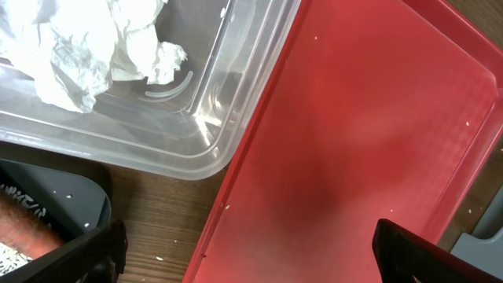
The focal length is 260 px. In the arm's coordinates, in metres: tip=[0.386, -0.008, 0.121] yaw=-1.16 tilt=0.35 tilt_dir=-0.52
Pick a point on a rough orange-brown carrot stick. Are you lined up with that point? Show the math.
Rough orange-brown carrot stick: pixel (27, 235)
Spot straight below the gripper: (207, 144)
Offset right in the picture ≈ -0.134 m
Offset up in the picture ≈ -0.056 m
Picture right, in the arm's axes = (cos(yaw), sin(yaw)) = (cos(-1.16), sin(-1.16)) = (0.399, -0.917)
Picture up, in the arm's axes = (-sin(yaw), cos(yaw)) = (0.917, 0.399)
Move = offset right * picture right + offset up * picture up = -0.134 * (0.399, -0.917) + (-0.056) * (0.917, 0.399) = (-0.105, 0.101) m
Goal = tip + move = (0.386, -0.008) + (-0.105, 0.101) = (0.281, 0.093) m
Length of the move = sqrt((-0.105)^2 + 0.101^2) = 0.146 m
Lined up (within 0.02 m)? 0.146 >= 0.02, so no
